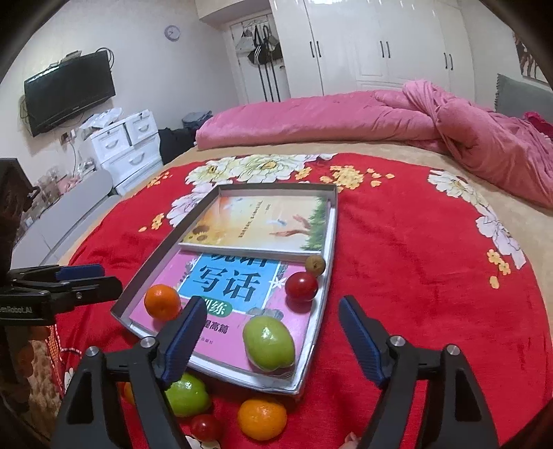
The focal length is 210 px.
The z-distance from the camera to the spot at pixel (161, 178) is 0.576 m.
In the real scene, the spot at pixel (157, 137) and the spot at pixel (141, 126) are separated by 0.177 m, point to point.
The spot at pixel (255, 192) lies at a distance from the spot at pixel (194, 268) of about 0.179 m.
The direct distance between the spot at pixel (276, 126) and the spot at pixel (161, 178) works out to 0.416 m.
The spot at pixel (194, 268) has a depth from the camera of 0.268 m.
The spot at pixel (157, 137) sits 1.321 m from the camera.
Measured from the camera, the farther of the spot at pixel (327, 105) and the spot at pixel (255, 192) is the spot at pixel (327, 105).
